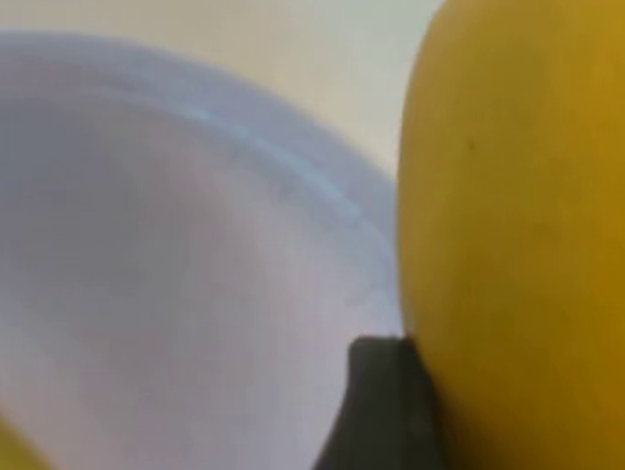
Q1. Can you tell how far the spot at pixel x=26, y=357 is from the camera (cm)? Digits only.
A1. 23.0

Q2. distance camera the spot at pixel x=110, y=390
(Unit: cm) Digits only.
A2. 23.0

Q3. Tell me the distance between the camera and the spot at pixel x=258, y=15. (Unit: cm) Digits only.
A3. 20.7

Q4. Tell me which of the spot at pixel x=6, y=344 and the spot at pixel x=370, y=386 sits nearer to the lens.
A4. spot at pixel x=370, y=386

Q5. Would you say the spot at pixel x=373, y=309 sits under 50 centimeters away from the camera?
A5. yes

